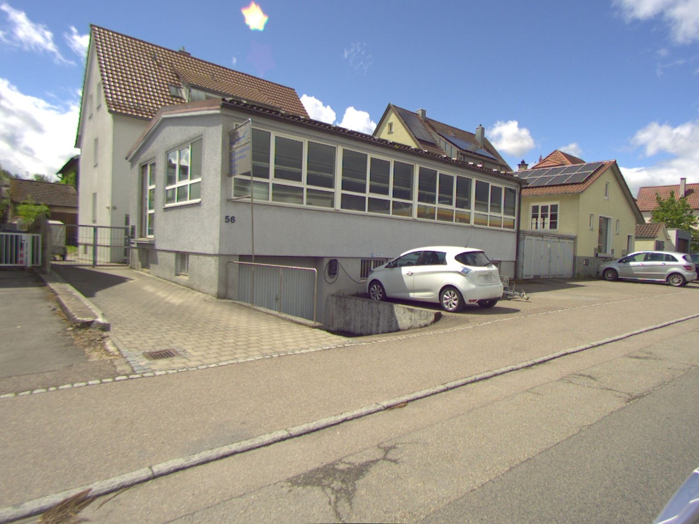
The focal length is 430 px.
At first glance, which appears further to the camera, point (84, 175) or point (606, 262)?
point (84, 175)

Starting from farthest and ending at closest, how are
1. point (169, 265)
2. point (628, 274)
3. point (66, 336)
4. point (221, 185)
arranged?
1. point (628, 274)
2. point (169, 265)
3. point (221, 185)
4. point (66, 336)

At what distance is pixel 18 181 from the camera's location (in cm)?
4088

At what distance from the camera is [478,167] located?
1683 cm

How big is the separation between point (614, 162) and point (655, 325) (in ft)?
59.7

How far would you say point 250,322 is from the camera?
26.2 feet

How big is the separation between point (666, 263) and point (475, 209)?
9629 millimetres

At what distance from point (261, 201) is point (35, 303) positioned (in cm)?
527

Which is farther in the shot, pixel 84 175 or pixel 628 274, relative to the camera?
pixel 84 175

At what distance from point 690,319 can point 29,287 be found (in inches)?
600

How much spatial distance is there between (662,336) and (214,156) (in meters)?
10.5

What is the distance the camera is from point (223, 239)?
1069 centimetres

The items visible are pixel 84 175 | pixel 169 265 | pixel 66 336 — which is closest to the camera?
pixel 66 336

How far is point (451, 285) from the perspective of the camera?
34.8 feet

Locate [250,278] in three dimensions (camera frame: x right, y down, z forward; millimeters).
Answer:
(-2627, 424, 11644)

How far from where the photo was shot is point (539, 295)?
13900 mm

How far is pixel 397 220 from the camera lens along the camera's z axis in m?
14.4

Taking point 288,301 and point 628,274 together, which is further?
point 628,274

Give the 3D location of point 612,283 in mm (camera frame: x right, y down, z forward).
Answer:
(11940, 933, 19427)

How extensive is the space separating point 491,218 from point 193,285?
13.8m

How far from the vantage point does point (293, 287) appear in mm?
12473

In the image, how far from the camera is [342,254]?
42.8 feet

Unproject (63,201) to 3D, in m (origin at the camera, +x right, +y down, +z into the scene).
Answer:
(-26.33, -5.34, 40.58)
